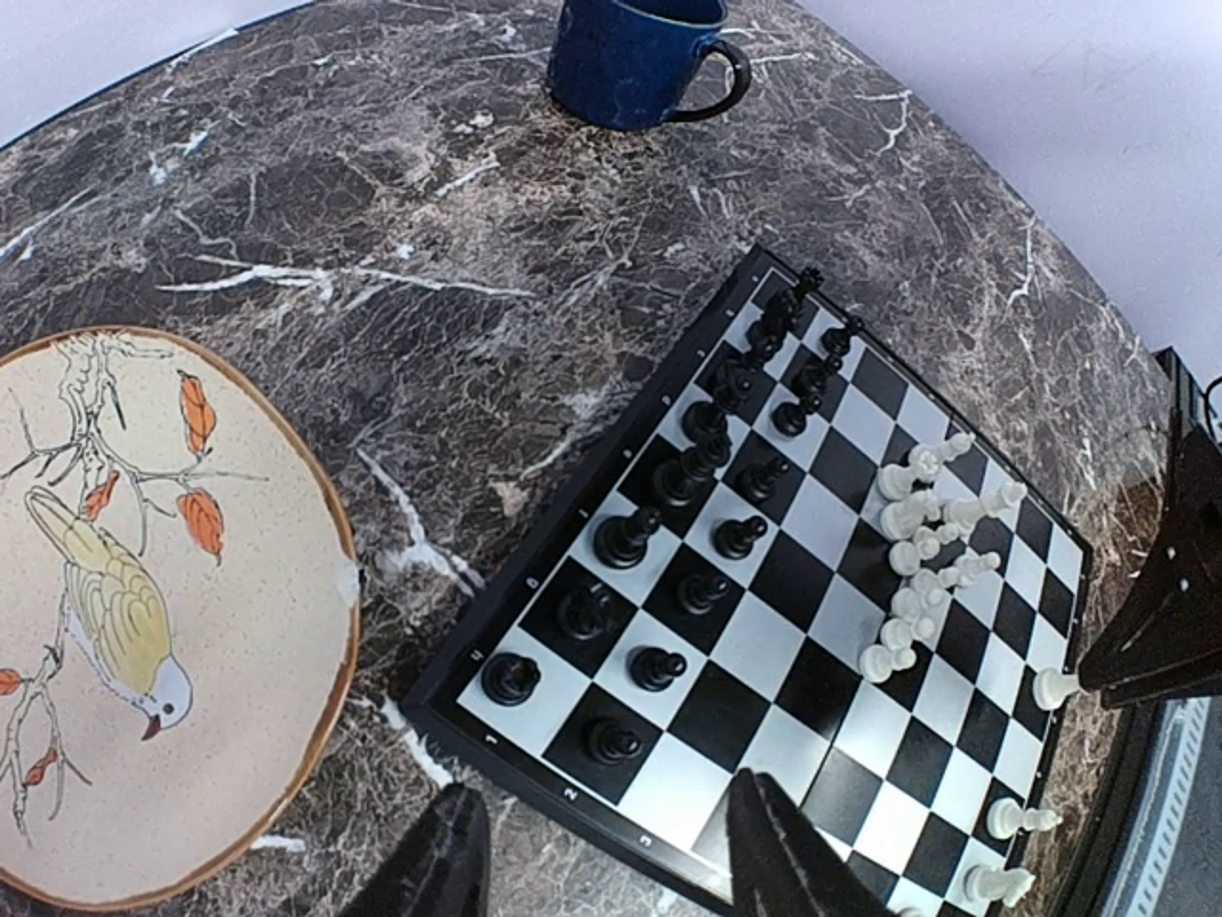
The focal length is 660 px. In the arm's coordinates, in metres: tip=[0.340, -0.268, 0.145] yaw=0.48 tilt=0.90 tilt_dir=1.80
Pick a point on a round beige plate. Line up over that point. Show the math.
Round beige plate: at (180, 619)
Spot straight below the gripper: (497, 780)
Error right in the picture ~ -0.110 m
Error up in the picture ~ 0.042 m
Picture right, in the arm's axes = (cos(yaw), sin(yaw)) = (cos(0.48), sin(0.48)) = (0.887, 0.462)
Picture up, in the arm's axes = (-sin(yaw), cos(yaw)) = (-0.462, 0.887)
Move = error right * picture right + error up * picture up = -0.110 * (0.887, 0.462) + 0.042 * (-0.462, 0.887) = (-0.117, -0.014) m
New position = tip + move = (0.340, -0.268) + (-0.117, -0.014) = (0.223, -0.282) m
Length of the move = sqrt((-0.117)**2 + (-0.014)**2) = 0.118 m
Lined up before the move (within 0.02 m)? 0.118 >= 0.02, so no
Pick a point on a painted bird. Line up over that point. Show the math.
Painted bird: at (117, 606)
Spot straight below the gripper: (497, 780)
Error right in the picture ~ -0.135 m
Error up in the picture ~ 0.043 m
Picture right, in the arm's axes = (cos(yaw), sin(yaw)) = (cos(0.48), sin(0.48)) = (0.887, 0.462)
Picture up, in the arm's axes = (-sin(yaw), cos(yaw)) = (-0.462, 0.887)
Move = error right * picture right + error up * picture up = -0.135 * (0.887, 0.462) + 0.043 * (-0.462, 0.887) = (-0.140, -0.024) m
New position = tip + move = (0.340, -0.268) + (-0.140, -0.024) = (0.200, -0.292) m
Length of the move = sqrt((-0.140)**2 + (-0.024)**2) = 0.142 m
Lined up before the move (within 0.02 m)? 0.142 >= 0.02, so no
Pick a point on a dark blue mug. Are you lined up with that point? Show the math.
Dark blue mug: at (625, 56)
Spot straight below the gripper: (497, 780)
Error right in the picture ~ 0.038 m
Error up in the picture ~ 0.335 m
Picture right, in the arm's axes = (cos(yaw), sin(yaw)) = (cos(0.48), sin(0.48)) = (0.887, 0.462)
Picture up, in the arm's axes = (-sin(yaw), cos(yaw)) = (-0.462, 0.887)
Move = error right * picture right + error up * picture up = 0.038 * (0.887, 0.462) + 0.335 * (-0.462, 0.887) = (-0.121, 0.315) m
New position = tip + move = (0.340, -0.268) + (-0.121, 0.315) = (0.219, 0.047) m
Length of the move = sqrt((-0.121)**2 + 0.315**2) = 0.337 m
Lined up (within 0.02 m)? 0.337 >= 0.02, so no
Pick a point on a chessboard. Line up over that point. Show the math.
Chessboard: at (634, 663)
Spot straight below the gripper: (497, 780)
Error right in the picture ~ 0.046 m
Error up in the picture ~ 0.040 m
Picture right, in the arm's axes = (cos(yaw), sin(yaw)) = (cos(0.48), sin(0.48)) = (0.887, 0.462)
Picture up, in the arm's axes = (-sin(yaw), cos(yaw)) = (-0.462, 0.887)
Move = error right * picture right + error up * picture up = 0.046 * (0.887, 0.462) + 0.040 * (-0.462, 0.887) = (0.022, 0.057) m
New position = tip + move = (0.340, -0.268) + (0.022, 0.057) = (0.362, -0.211) m
Length of the move = sqrt(0.022**2 + 0.057**2) = 0.061 m
Lined up before the move (within 0.02 m)? 0.061 >= 0.02, so no
